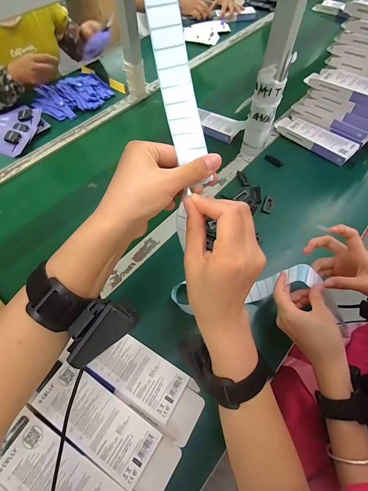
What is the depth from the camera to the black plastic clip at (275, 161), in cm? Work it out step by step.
Opposite edges: (265, 155), (282, 166)
True span across the view ≈ 5.2 cm
Span in the image = √((282 − 265)² + (166 − 155)²) = 20 px
Focal length ≈ 260 px
Distance = focal length × true span ÷ span in the image = 260 × 5.2 ÷ 20 = 67.6 cm
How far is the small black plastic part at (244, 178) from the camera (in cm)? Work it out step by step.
Opposite edges: (238, 170), (246, 187)
True span across the view ≈ 4.5 cm
Span in the image = √((246 − 238)² + (187 − 170)²) = 19 px
Distance = focal length × true span ÷ span in the image = 260 × 4.5 ÷ 19 = 61.6 cm
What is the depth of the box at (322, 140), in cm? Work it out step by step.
Opposite edges: (275, 123), (352, 156)
True span across the view ≈ 22.1 cm
Span in the image = √((352 − 275)² + (156 − 123)²) = 84 px
Distance = focal length × true span ÷ span in the image = 260 × 22.1 ÷ 84 = 68.4 cm
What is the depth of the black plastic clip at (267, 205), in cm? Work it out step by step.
Opposite edges: (267, 195), (263, 213)
True span across the view ≈ 4.1 cm
Span in the image = √((267 − 263)² + (213 − 195)²) = 18 px
Distance = focal length × true span ÷ span in the image = 260 × 4.1 ÷ 18 = 59.2 cm
